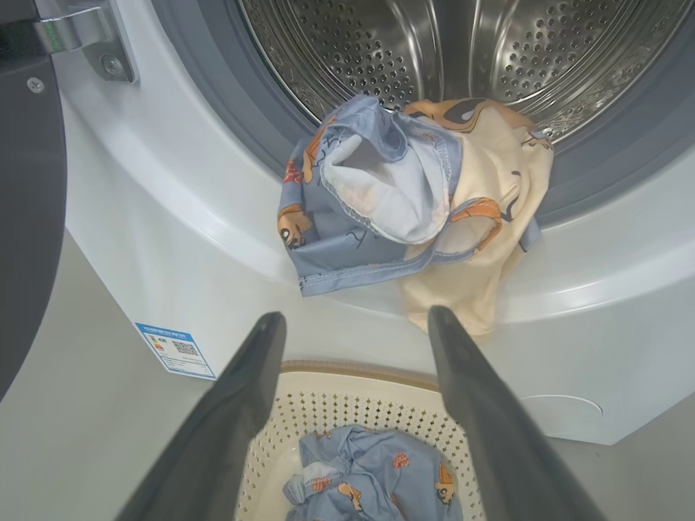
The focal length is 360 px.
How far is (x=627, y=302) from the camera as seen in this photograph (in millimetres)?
248

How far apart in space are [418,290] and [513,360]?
5.78 inches

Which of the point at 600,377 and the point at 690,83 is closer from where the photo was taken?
the point at 690,83

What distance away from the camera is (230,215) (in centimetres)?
29.2

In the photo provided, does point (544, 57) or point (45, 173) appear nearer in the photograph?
point (45, 173)

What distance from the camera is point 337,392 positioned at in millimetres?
397

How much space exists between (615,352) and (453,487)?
0.234 metres

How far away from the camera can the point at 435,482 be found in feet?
1.275

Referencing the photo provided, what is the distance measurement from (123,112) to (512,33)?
18.33 inches

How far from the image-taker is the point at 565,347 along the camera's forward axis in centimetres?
29.7

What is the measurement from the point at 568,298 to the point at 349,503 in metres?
0.292

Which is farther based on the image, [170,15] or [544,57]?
[544,57]

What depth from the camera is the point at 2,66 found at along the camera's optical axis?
167mm

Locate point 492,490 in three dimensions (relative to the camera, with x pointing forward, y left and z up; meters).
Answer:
(0.062, -0.026, -0.041)

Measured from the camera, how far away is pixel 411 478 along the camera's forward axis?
0.388 metres

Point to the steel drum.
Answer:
(411, 48)

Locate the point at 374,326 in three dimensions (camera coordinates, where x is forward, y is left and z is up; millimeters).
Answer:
(330, -24, -60)

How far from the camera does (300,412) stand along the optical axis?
1.403 ft
